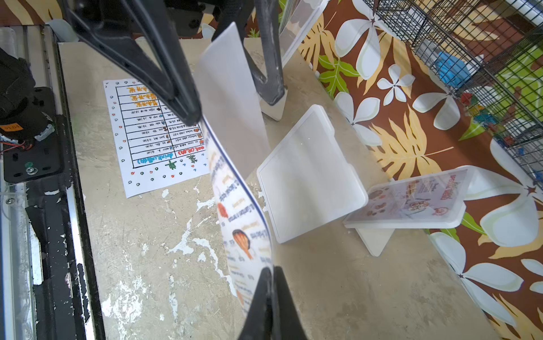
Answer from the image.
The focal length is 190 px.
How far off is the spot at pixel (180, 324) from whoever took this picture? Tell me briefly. Close to 12.1 in.
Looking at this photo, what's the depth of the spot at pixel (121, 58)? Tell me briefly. 3.9 in from the camera.
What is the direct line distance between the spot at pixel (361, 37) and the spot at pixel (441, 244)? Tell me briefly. About 23.8 in, straight-line.
